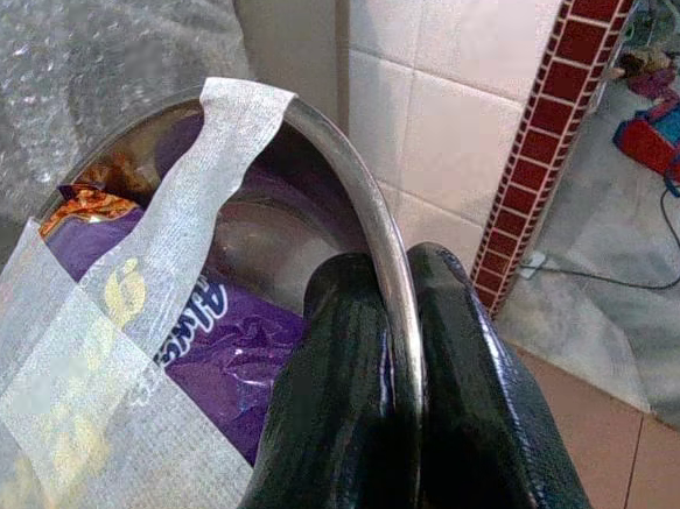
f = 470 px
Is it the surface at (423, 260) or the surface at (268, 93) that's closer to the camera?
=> The surface at (423, 260)
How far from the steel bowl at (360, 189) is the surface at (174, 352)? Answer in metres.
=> About 0.053 meters
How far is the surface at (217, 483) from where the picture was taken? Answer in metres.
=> About 0.087 meters
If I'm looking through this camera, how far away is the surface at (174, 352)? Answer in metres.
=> About 0.102 meters
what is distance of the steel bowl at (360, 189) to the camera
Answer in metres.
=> About 0.086 meters
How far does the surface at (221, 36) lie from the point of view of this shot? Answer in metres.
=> About 0.380 meters
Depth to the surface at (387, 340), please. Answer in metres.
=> About 0.069 meters
